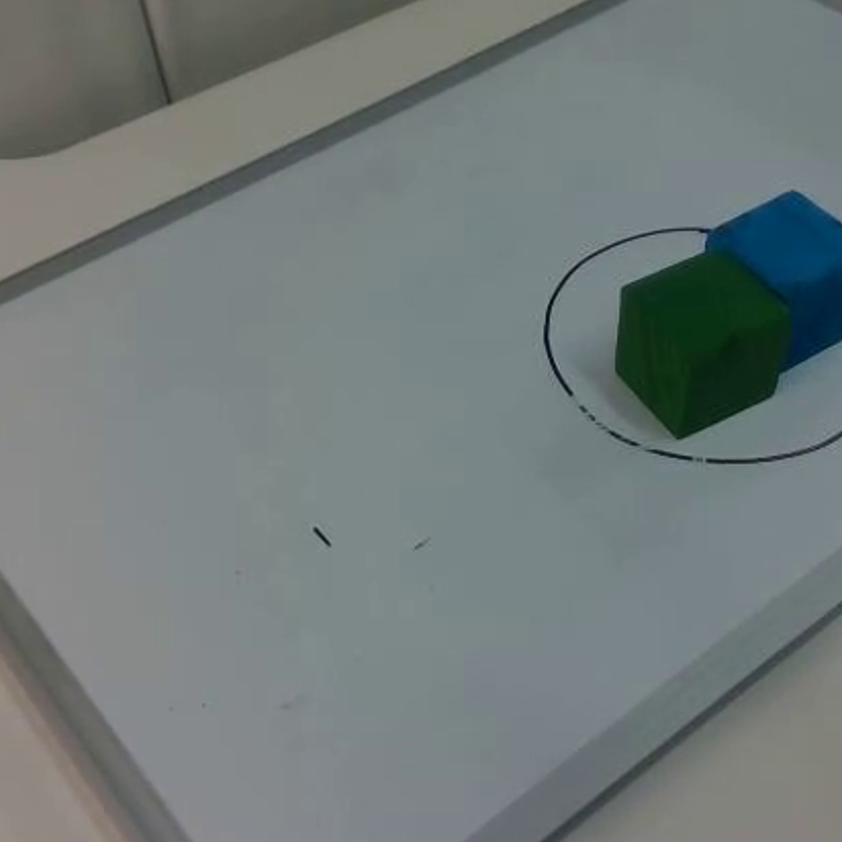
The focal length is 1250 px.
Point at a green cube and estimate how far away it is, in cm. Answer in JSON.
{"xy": [702, 328], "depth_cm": 49.7}
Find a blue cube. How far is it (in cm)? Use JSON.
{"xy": [806, 256], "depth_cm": 52.1}
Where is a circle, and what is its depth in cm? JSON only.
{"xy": [634, 440], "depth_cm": 52.8}
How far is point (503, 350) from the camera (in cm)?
56.9
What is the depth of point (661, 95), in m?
0.699
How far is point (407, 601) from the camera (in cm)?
47.9
